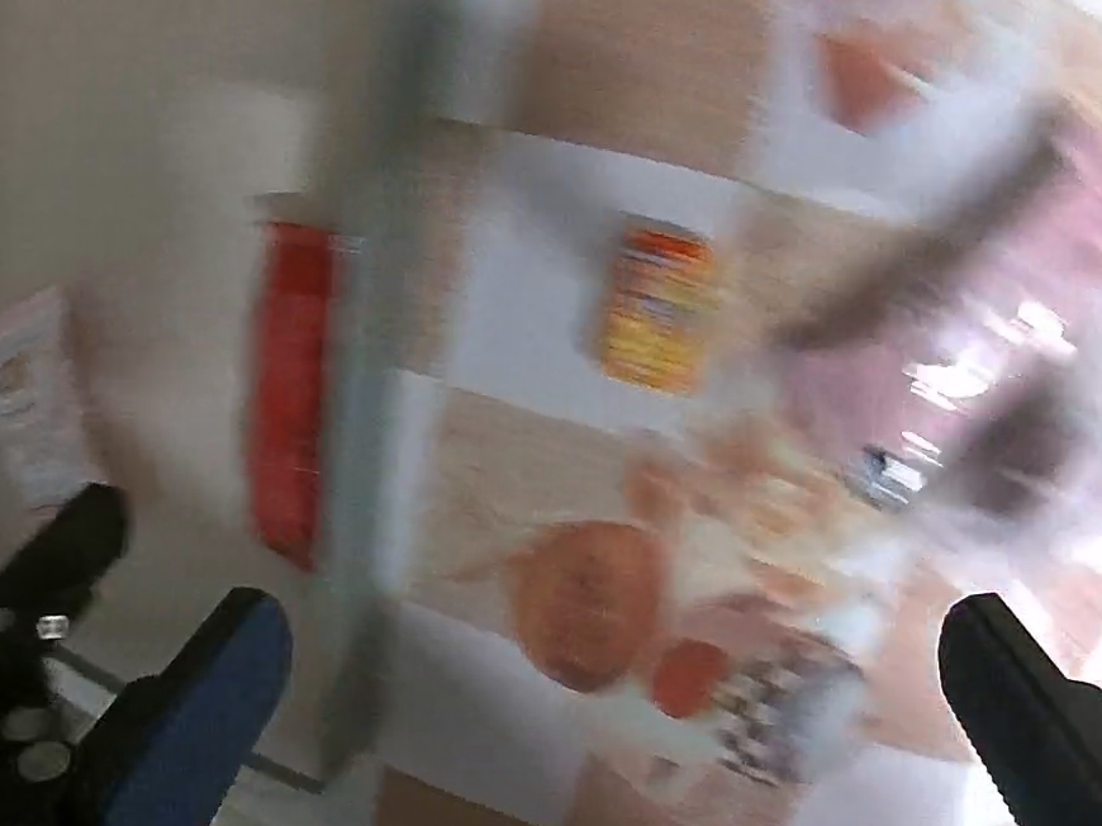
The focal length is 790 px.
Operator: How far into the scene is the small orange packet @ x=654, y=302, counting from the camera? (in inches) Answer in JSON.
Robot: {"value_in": 5.8}
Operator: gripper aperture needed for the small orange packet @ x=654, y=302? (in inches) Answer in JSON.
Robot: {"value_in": 0.8}
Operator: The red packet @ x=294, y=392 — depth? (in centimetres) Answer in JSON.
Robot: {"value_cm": 17.1}
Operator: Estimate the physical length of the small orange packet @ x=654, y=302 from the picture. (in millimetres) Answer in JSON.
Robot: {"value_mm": 31}
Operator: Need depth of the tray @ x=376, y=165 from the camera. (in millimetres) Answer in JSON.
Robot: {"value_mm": 157}
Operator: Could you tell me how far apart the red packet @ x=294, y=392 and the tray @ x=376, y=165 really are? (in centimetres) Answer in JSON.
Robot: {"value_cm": 5.5}
